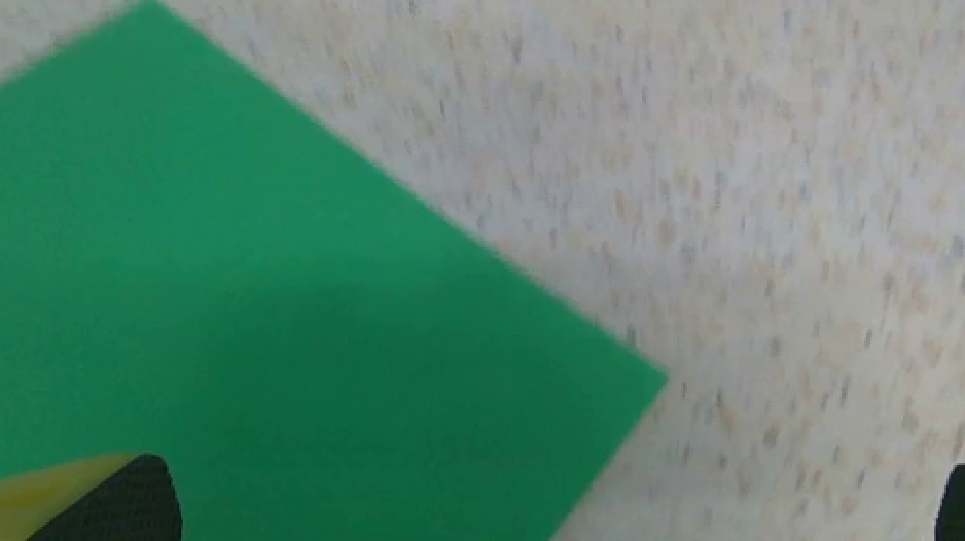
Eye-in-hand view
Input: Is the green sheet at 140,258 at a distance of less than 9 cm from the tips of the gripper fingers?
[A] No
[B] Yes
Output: A
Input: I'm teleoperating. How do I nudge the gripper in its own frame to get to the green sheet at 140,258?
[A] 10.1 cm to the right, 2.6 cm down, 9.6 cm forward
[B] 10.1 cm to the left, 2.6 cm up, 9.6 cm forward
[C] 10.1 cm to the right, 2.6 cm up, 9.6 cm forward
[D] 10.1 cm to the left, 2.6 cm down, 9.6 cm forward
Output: D
